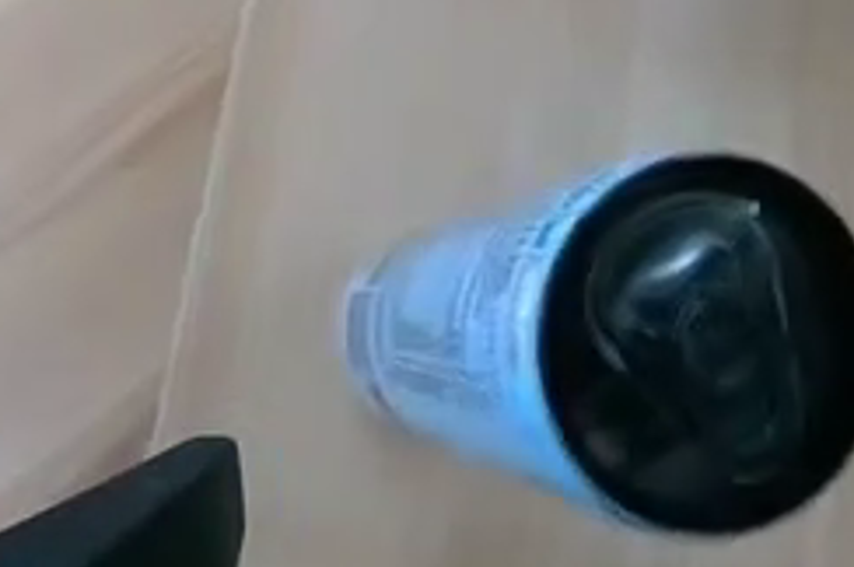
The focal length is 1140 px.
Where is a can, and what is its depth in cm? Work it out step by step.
Pixel: (621, 337)
Opposite edges: (612, 166), (612, 519)
Size in pixels = 519 - 166 = 353 px
Actual size ≈ 4.9 cm
Depth = focal length · actual size / size in pixels = 1140 · 4.9 / 353 = 15.8 cm
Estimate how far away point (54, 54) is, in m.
0.41
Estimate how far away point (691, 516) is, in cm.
15.8
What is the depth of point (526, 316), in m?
0.16
